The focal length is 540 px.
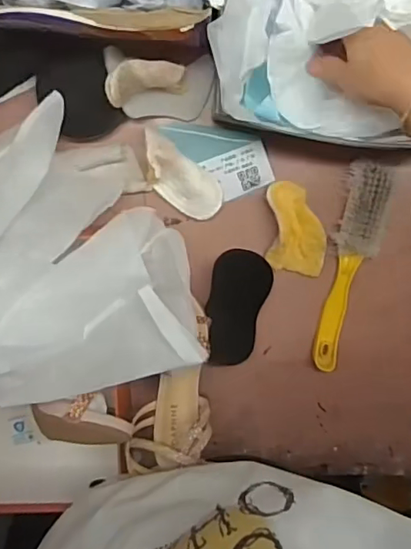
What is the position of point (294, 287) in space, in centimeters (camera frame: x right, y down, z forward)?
(10.0, 1.4, 61.5)

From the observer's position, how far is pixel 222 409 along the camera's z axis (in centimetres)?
64.0

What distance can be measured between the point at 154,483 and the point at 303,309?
0.255 metres

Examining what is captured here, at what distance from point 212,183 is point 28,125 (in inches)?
7.85

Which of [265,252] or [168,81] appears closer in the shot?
[168,81]

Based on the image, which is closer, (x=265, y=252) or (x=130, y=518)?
(x=130, y=518)

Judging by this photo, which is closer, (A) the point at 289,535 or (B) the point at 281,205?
(A) the point at 289,535

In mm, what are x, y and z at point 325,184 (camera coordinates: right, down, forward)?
(131, -99, 588)

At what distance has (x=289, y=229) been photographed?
0.588m

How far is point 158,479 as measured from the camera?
47.4 cm

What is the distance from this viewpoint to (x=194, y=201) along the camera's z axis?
58.4 cm

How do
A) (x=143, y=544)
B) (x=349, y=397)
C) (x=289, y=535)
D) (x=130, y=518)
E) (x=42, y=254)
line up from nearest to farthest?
(x=289, y=535) < (x=143, y=544) < (x=130, y=518) < (x=42, y=254) < (x=349, y=397)

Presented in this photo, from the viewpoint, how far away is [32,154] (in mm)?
479

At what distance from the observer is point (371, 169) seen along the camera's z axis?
563 millimetres

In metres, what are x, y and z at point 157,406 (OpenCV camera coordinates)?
(-0.049, 0.135, 0.568)

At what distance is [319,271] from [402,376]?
0.166 meters

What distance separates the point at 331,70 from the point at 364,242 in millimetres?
183

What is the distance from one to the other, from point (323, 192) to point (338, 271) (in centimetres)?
8.9

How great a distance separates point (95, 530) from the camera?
45.7 cm

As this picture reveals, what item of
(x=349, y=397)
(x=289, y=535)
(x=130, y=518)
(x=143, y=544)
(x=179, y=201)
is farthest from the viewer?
(x=349, y=397)

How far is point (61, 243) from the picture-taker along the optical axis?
49.3 cm

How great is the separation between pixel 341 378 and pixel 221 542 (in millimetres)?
363

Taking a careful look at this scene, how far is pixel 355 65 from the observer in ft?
1.510
